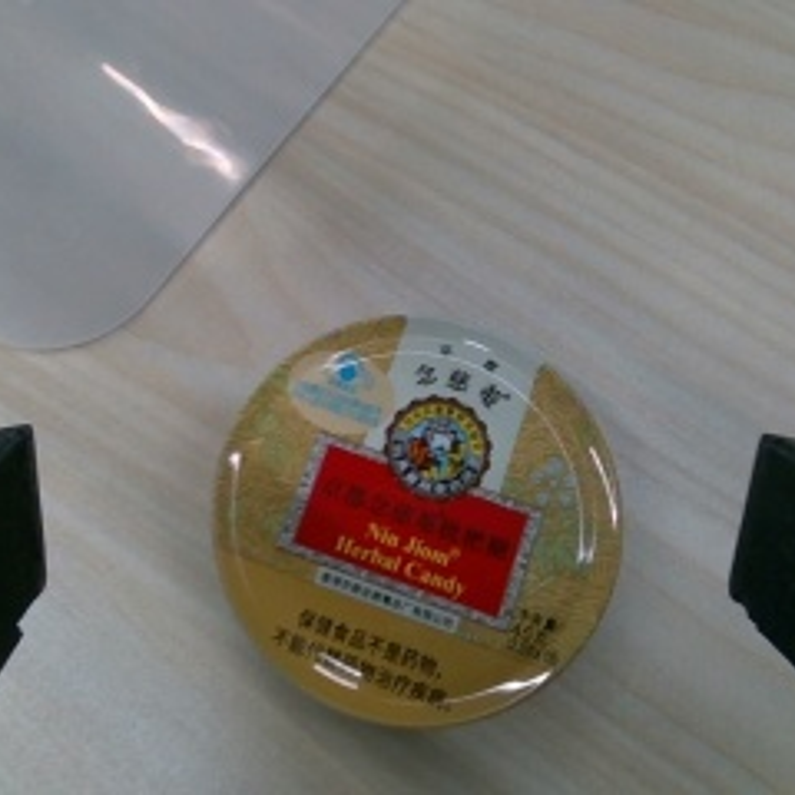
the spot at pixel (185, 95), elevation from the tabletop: 0.000 m.
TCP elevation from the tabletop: 0.036 m.
